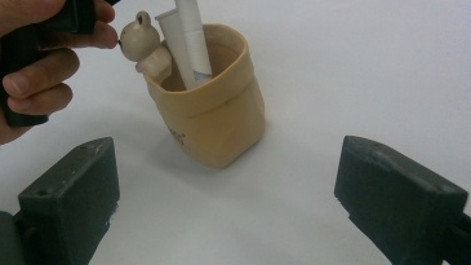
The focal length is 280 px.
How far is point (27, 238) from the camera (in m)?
0.06
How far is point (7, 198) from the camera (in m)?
0.27
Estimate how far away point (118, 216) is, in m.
0.21
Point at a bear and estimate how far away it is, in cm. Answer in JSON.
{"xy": [143, 51], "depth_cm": 17.6}
